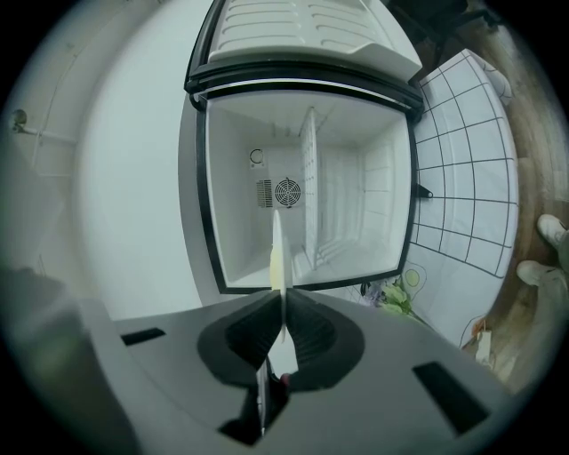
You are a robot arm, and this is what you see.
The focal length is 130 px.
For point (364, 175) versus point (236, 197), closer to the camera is point (236, 197).
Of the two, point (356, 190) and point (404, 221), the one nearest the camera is point (404, 221).
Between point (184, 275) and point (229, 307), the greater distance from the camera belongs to point (184, 275).
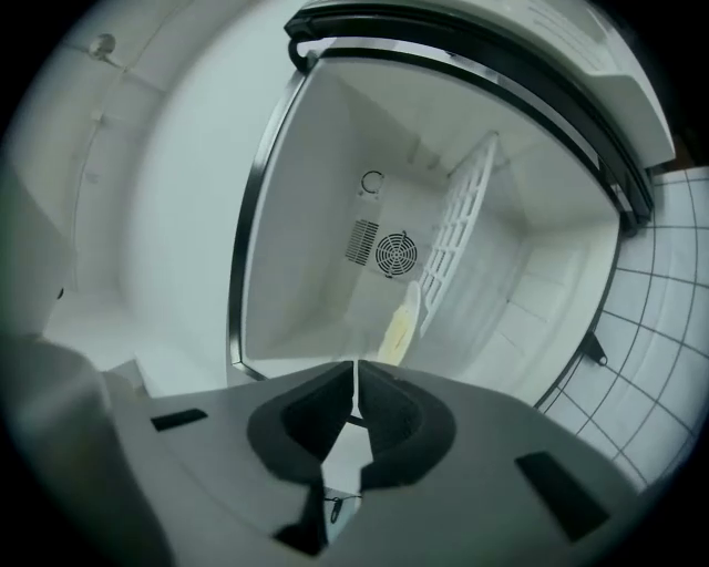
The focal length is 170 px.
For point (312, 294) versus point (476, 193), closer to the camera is point (476, 193).
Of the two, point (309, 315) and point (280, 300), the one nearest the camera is point (280, 300).
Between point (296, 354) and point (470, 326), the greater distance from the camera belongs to point (470, 326).
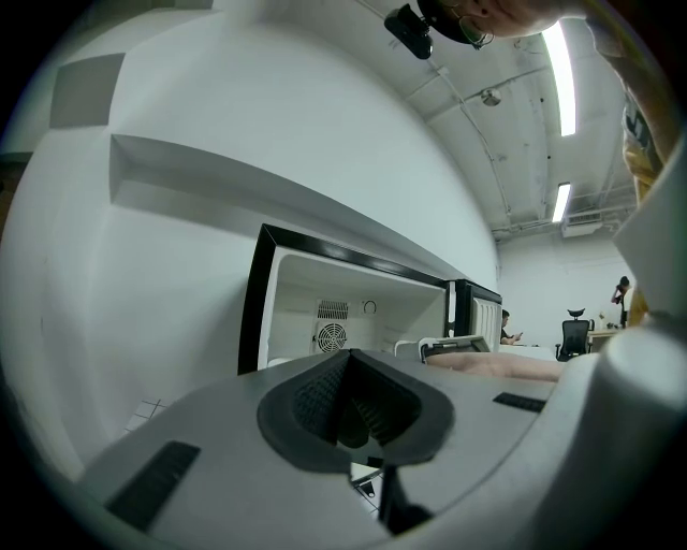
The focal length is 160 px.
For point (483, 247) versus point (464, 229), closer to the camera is point (464, 229).
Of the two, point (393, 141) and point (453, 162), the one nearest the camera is point (393, 141).
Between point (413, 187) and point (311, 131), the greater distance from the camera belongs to point (413, 187).
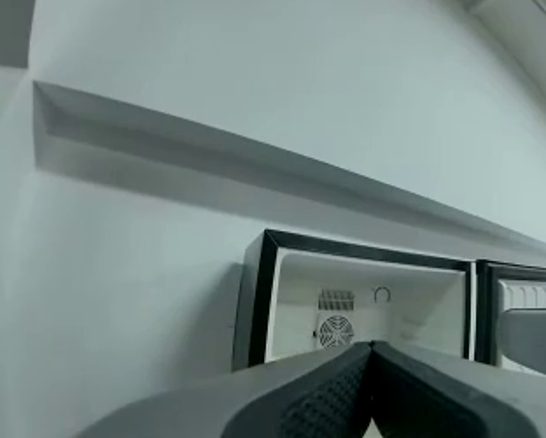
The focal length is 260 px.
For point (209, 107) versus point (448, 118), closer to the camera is point (209, 107).
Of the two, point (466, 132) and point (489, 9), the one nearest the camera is point (466, 132).
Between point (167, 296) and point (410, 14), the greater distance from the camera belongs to point (410, 14).
